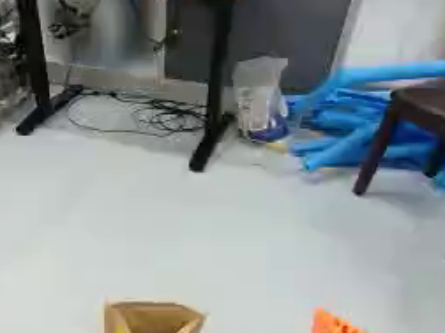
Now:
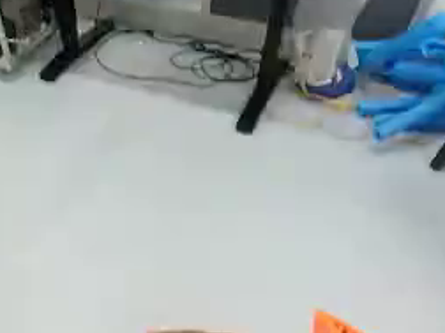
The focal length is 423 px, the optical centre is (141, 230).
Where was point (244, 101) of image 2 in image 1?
[195, 146]
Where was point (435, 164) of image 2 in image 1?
[357, 191]
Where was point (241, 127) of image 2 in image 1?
[193, 168]
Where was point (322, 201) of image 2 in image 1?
[263, 223]
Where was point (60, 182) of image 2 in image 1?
[35, 215]
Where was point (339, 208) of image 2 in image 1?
[278, 228]
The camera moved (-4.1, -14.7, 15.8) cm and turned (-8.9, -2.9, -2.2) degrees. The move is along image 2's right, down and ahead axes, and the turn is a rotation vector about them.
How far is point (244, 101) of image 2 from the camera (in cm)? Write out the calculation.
Same point in image 1: (195, 146)
Lens distortion: small
With the camera's turn undone = (195, 146) rotated by (8.9, 2.9, 2.2) degrees = (225, 77)
Shift in y = 77 − 101 = -24 px
Pixels from centre = 77 − 230 = -153 px
Depth = (focal length × move down − pixels from centre × move ahead) / shift = (423 × (-14.7) − (-153) × 15.8) / (-24) = (-6218.1 − (-2417.4)) / (-24) = -3800.7 / (-24) = 158.4 cm
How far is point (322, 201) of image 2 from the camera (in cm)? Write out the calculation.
Same point in image 1: (263, 223)
Lens distortion: small
With the camera's turn undone = (263, 223) rotated by (8.9, 2.9, 2.2) degrees = (290, 161)
Shift in y = 161 − 201 = -40 px
Pixels from centre = 161 − 230 = -69 px
Depth = (focal length × move down − pixels from centre × move ahead) / shift = (423 × (-14.7) − (-69) × 15.8) / (-40) = (-6218.1 − (-1090.2)) / (-40) = -5127.9 / (-40) = 128.2 cm
